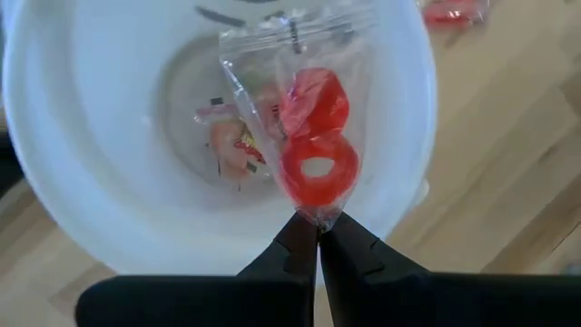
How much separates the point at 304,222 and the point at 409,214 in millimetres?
191

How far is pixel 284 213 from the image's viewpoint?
222mm

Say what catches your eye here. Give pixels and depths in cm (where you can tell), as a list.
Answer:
- white bucket (54,182)
- bucket floor (186,109): 19.8 cm

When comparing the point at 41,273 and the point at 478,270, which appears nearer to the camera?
the point at 41,273

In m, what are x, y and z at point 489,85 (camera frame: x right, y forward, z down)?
(0.167, 0.247, -0.068)

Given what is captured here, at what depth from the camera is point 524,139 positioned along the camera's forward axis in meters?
0.260

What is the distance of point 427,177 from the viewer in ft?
0.814

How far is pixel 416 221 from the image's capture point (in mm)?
252

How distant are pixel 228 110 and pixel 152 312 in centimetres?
17.7

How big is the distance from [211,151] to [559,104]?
306 millimetres

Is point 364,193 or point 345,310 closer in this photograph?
point 345,310

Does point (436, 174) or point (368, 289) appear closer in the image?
point (368, 289)

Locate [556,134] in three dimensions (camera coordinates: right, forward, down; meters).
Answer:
(0.242, 0.266, -0.028)

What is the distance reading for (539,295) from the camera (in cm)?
3.6

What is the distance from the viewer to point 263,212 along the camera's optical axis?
21.9cm

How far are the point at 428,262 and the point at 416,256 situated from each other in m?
0.014

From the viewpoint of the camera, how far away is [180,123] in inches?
7.81

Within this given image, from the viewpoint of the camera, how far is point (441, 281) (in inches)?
1.39
